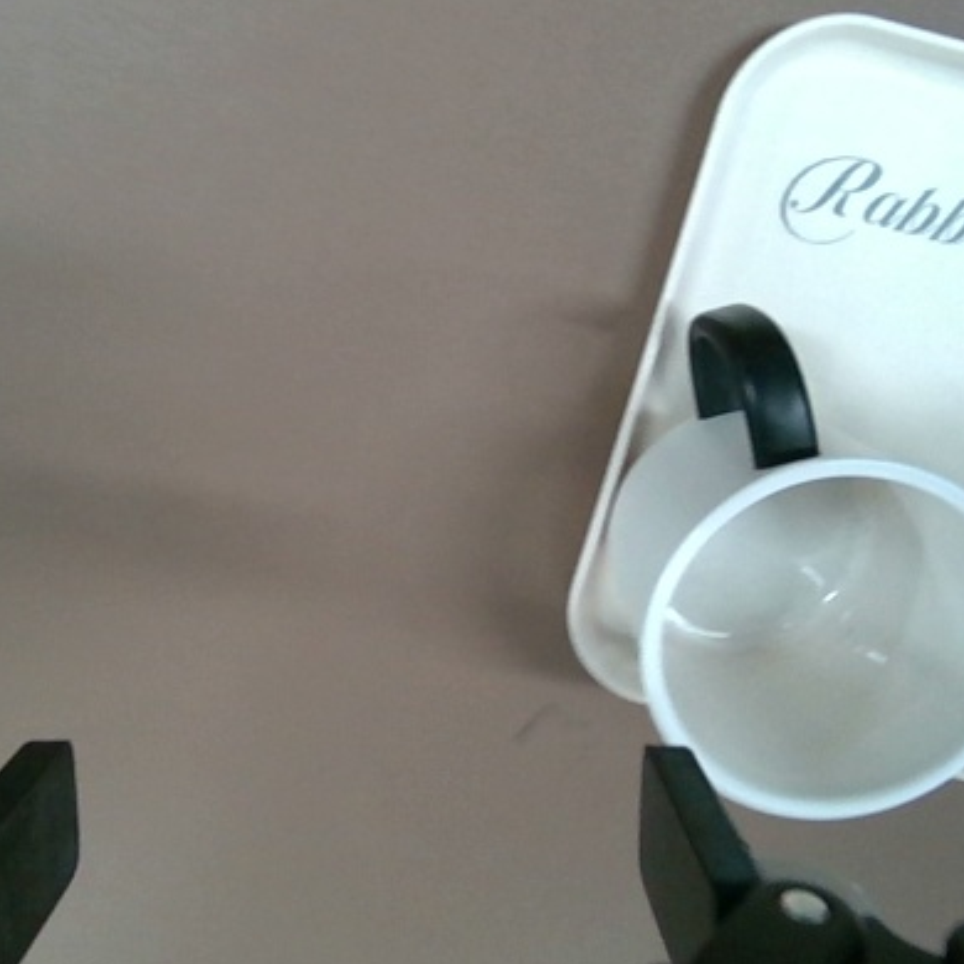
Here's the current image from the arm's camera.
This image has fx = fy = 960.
(1) What's the hand-relative offset to the tray located at (905, 203), in inches? Answer in a sentence.
Solution: The fingertips will meet the tray located at (905, 203) after a gripper-frame move of 6.2 in to the right, 4.8 in up and 5.4 in forward.
